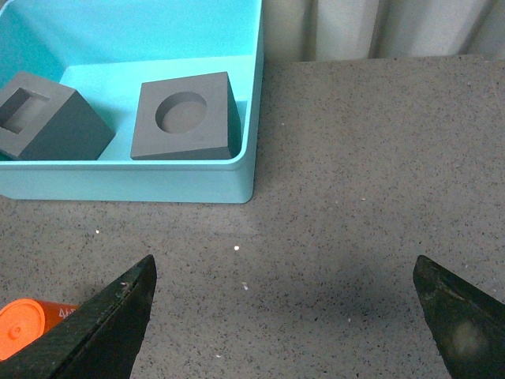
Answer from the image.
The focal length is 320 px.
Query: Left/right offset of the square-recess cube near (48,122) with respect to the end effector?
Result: left: 21.4 centimetres
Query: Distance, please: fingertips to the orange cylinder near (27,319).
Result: approximately 23.0 centimetres
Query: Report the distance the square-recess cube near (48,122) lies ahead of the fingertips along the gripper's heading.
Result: approximately 23.0 centimetres
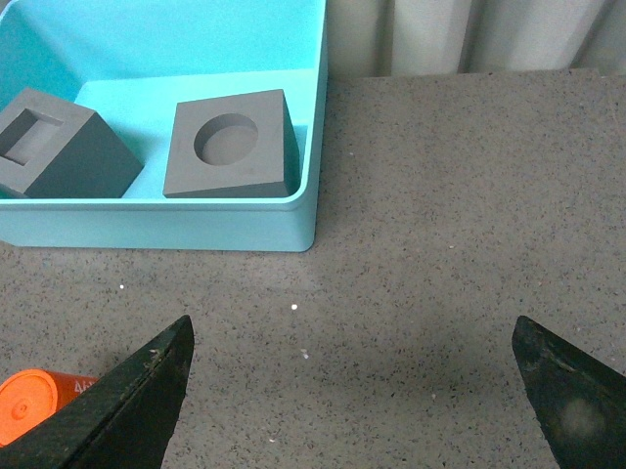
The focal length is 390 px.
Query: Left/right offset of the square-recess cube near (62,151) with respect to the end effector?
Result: left: 21.3 centimetres
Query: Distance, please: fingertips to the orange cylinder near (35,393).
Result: approximately 22.9 centimetres
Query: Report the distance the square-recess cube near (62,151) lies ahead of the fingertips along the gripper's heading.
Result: approximately 23.0 centimetres
